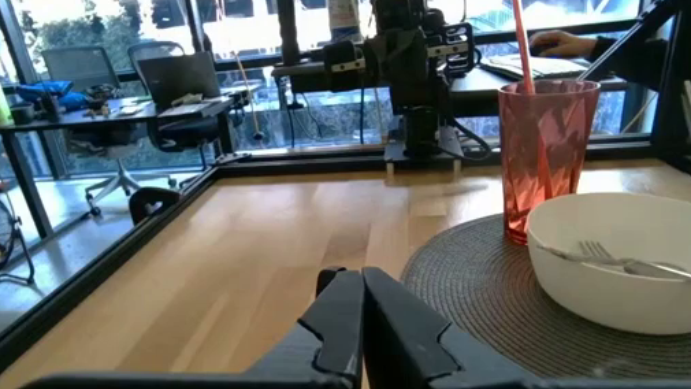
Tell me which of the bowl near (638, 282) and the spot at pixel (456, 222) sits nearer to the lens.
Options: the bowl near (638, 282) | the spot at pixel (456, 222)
the bowl near (638, 282)
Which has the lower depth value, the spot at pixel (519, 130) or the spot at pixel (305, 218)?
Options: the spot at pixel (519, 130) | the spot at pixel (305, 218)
the spot at pixel (519, 130)
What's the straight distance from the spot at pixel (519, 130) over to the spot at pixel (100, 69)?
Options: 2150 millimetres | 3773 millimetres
3773 millimetres
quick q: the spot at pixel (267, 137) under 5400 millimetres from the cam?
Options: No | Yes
Yes
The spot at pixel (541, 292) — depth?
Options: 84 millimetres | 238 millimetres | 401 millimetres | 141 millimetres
401 millimetres
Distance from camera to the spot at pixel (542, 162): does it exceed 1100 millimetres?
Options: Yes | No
No
